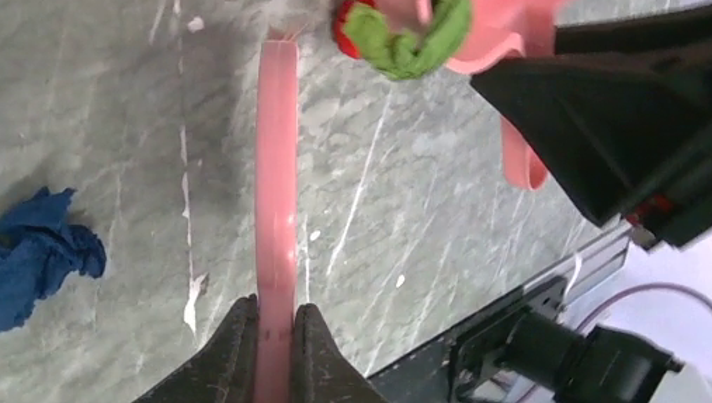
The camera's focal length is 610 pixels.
Q: Looking at this photo, what's the depth of the spot at [535, 35]? Answer in mm. Format: JSON
A: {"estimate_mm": 260}
Q: What's the range from the camera to the spot at [261, 152]? Answer in mm. Format: JSON
A: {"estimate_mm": 145}
Q: At what distance from the camera does the spot at [514, 145] appear? Answer in mm. Format: JSON
A: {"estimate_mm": 273}
Q: how far between the spot at [334, 80] and the spot at [261, 152]
Answer in mm. Format: JSON
A: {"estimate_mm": 192}
Q: What is the true 3D distance from the spot at [535, 35] to the spot at [162, 141]? Answer in mm. Format: JSON
A: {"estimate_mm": 164}
